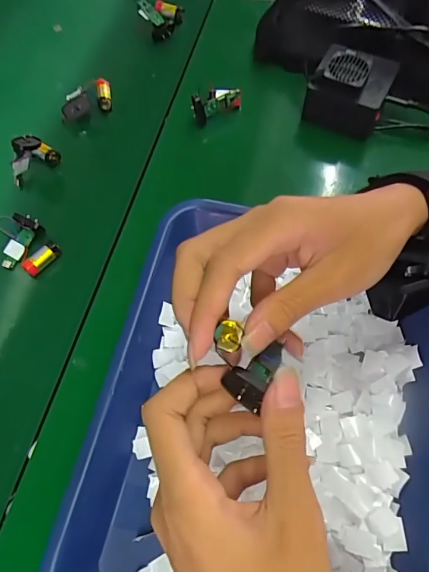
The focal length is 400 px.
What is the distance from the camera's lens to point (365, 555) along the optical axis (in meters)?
0.274

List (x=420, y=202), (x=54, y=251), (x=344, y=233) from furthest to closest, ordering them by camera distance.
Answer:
(x=54, y=251) → (x=420, y=202) → (x=344, y=233)

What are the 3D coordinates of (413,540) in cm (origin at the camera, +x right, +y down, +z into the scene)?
(13.4, 17.1, 27.1)

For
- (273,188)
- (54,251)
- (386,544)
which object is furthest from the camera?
(273,188)

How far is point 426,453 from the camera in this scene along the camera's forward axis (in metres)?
0.290

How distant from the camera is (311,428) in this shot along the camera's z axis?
1.031 feet

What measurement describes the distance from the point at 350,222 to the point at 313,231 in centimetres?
2.8

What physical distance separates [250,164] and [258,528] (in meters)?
0.437

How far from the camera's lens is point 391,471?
11.54 inches

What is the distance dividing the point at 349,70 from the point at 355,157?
3.64 inches

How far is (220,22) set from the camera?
1.852 ft

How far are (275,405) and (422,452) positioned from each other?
17.8 cm

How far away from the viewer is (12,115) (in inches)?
19.71

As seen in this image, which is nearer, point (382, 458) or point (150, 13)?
point (382, 458)

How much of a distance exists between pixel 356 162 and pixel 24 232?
0.368 meters

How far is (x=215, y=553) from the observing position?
0.155 m

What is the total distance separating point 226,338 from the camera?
191mm

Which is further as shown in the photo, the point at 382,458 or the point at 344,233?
the point at 382,458

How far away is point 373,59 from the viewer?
41.6cm

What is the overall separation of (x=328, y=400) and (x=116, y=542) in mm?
191

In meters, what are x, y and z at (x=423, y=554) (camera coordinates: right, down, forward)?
(0.138, 0.177, 0.265)

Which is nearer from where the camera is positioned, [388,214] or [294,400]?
[294,400]

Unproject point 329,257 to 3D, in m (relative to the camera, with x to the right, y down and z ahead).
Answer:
(0.059, -0.015, 0.206)
